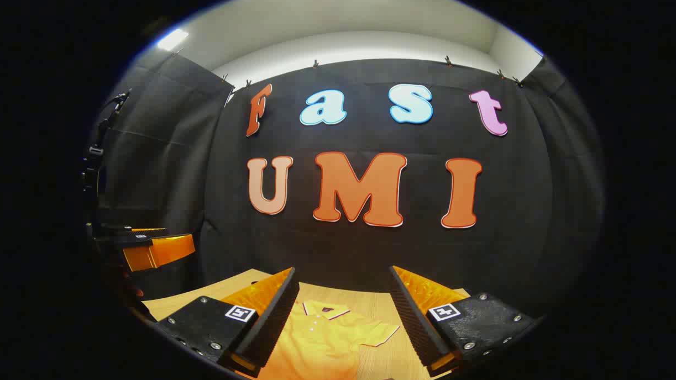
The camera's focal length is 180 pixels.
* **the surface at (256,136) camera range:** 0.79 metres
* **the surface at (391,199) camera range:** 0.63 metres
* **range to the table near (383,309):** 0.50 metres
